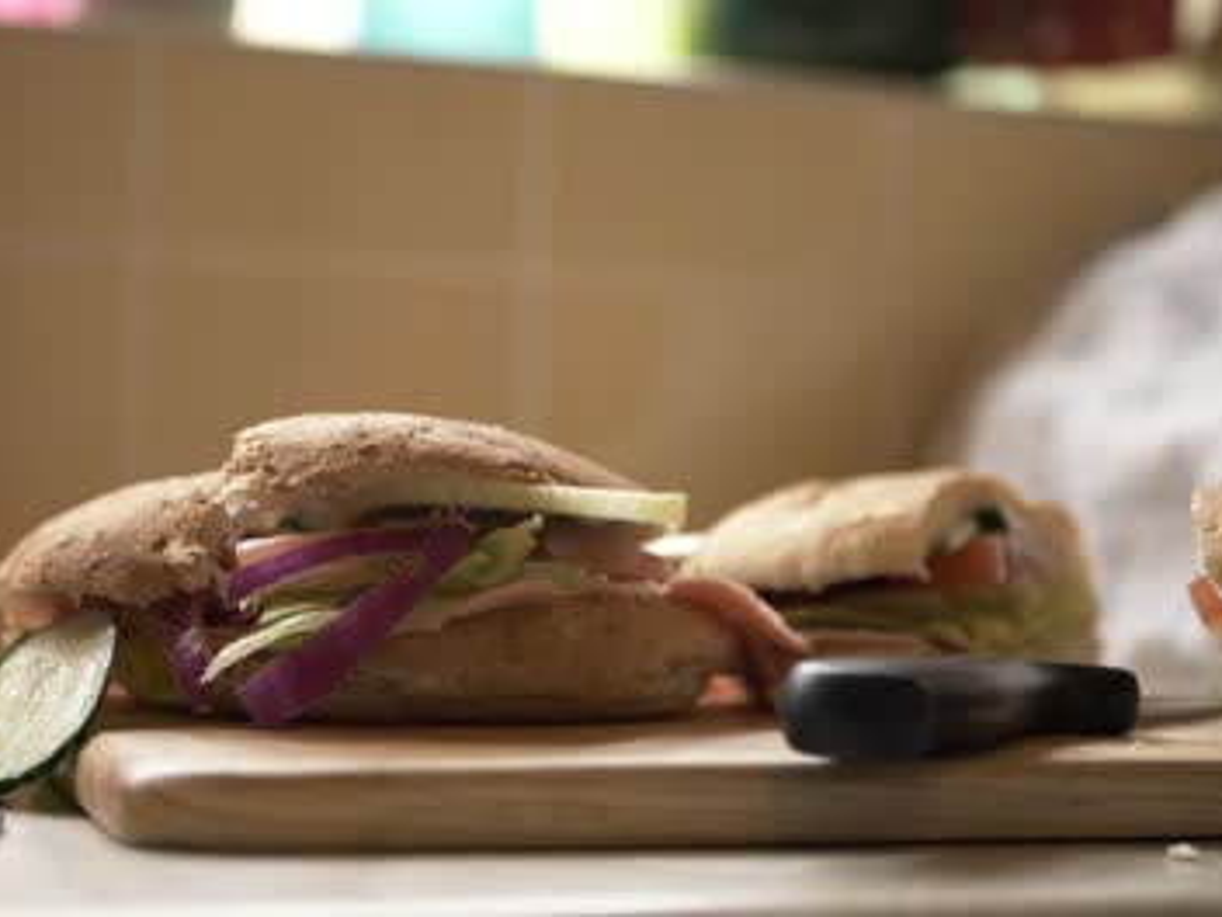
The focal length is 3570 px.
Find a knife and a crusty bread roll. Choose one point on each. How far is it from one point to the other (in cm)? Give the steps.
Knife: at (946, 703), depth ≈ 85.7 cm
Crusty bread roll: at (407, 665), depth ≈ 93.4 cm
Gap across the image ≈ 13.1 cm
Depth gap = 93.4 − 85.7 = 7.7 cm
Total distance = √(gap across the image² + depth gap²) = √(13.1² + 7.7²) = 15.2 cm
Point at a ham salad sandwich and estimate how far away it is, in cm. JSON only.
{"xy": [355, 595], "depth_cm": 93.1}
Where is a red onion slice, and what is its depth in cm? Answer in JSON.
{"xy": [348, 633], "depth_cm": 92.1}
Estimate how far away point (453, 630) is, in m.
0.941
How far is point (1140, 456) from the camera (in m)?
1.297
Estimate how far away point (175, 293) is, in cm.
138.6
